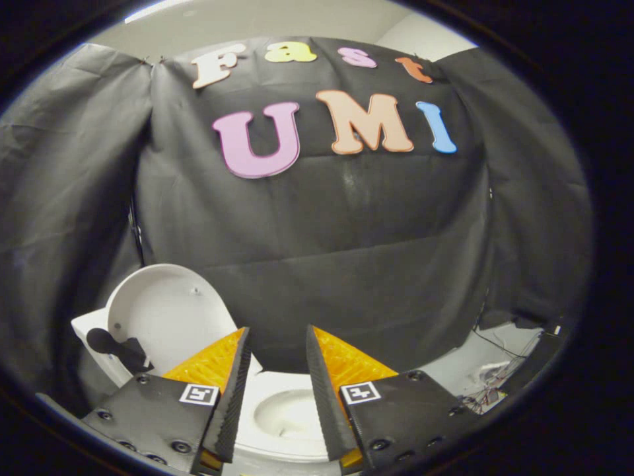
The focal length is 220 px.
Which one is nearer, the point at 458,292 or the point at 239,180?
the point at 239,180

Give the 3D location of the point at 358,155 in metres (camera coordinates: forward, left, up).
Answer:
(0.684, -0.150, 0.322)

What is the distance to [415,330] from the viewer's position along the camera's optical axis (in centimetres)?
76.6

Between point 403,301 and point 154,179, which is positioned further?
point 403,301

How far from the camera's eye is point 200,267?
0.644 meters

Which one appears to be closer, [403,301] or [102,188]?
[102,188]

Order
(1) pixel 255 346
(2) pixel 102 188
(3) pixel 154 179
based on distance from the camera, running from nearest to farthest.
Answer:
1. (2) pixel 102 188
2. (3) pixel 154 179
3. (1) pixel 255 346

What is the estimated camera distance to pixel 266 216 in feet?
2.217

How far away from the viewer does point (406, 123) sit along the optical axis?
68.7 centimetres

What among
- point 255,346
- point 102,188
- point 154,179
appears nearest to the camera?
point 102,188

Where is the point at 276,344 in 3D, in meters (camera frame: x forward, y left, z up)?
(0.687, 0.134, -0.441)

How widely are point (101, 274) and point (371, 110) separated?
1081 mm

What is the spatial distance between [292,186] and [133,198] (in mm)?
569

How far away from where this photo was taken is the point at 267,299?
0.683m

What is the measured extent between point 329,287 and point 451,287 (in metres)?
0.540

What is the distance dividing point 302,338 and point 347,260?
0.361 m

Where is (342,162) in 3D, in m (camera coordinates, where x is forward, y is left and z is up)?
(0.682, -0.092, 0.285)

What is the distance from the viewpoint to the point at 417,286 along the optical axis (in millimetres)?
752

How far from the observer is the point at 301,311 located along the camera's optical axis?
2.291 feet

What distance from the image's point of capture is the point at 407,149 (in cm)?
69.1

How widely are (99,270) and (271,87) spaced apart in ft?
3.022

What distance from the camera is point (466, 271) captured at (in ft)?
2.537

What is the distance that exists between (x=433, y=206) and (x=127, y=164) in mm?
1107
